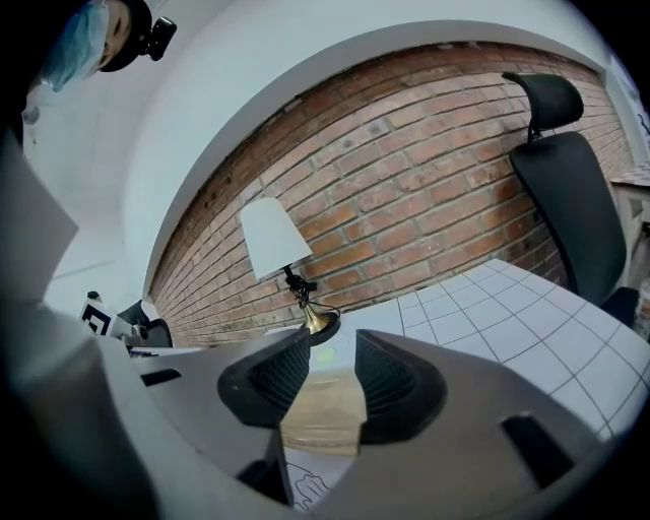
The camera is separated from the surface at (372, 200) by 39 centimeters.
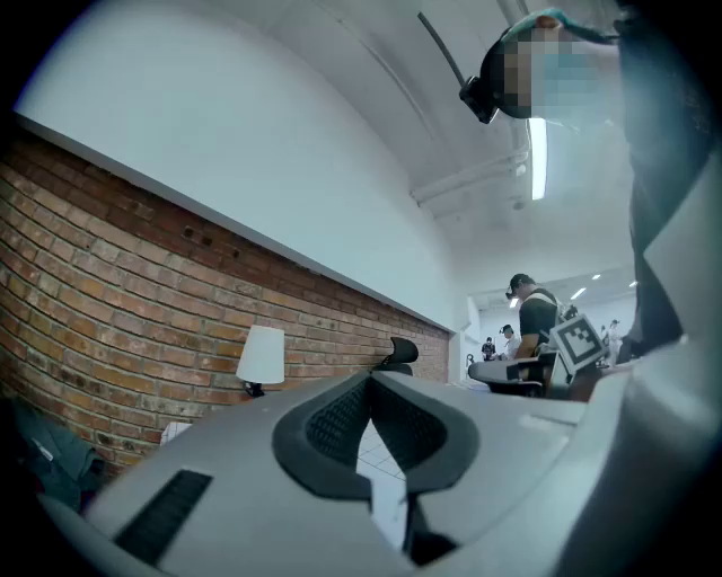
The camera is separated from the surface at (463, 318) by 268 centimeters.
